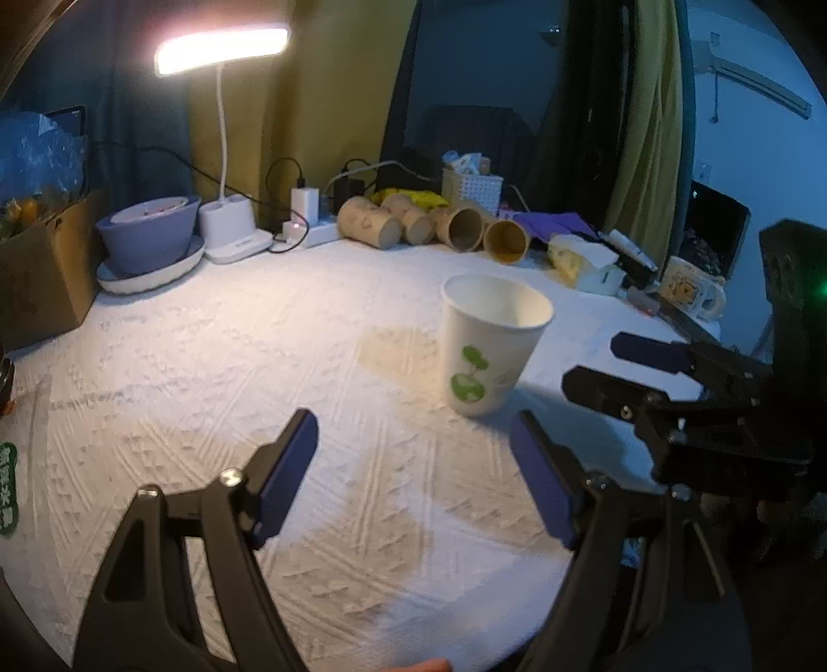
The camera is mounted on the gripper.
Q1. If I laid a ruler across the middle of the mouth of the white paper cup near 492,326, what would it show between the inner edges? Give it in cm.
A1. 6.5 cm

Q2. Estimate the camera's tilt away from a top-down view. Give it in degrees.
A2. 56°

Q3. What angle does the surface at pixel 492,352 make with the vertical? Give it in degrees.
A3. 7°

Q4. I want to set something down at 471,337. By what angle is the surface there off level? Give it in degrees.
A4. 82°

